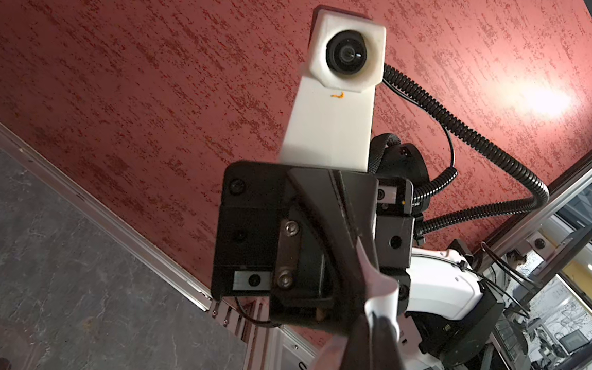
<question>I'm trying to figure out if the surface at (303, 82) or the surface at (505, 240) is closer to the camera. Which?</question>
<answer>The nearer one is the surface at (303, 82).</answer>
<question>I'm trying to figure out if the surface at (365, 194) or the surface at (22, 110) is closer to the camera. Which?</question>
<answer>The nearer one is the surface at (365, 194).</answer>
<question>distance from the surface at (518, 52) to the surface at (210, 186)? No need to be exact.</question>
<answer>About 68 cm.</answer>
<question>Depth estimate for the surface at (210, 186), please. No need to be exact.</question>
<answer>Its depth is about 76 cm.</answer>
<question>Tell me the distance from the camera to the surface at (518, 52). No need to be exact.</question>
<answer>61 cm, roughly.</answer>
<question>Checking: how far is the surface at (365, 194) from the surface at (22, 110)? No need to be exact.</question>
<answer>Around 76 cm.</answer>
